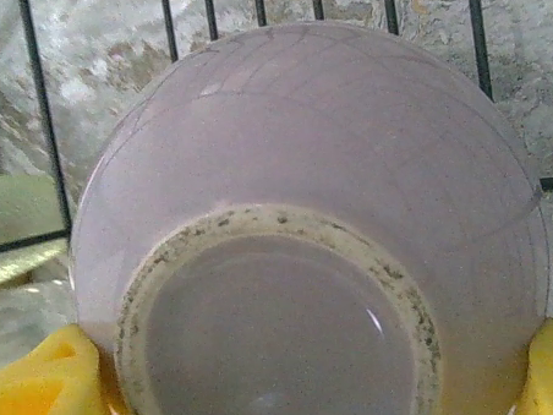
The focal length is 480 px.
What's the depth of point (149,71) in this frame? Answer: about 25.5cm
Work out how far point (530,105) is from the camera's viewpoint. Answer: about 14.5cm
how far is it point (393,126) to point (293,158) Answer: about 1.6cm
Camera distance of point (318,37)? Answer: about 7.9cm
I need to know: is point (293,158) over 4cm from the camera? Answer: yes
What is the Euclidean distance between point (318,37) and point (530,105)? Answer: about 9.8cm
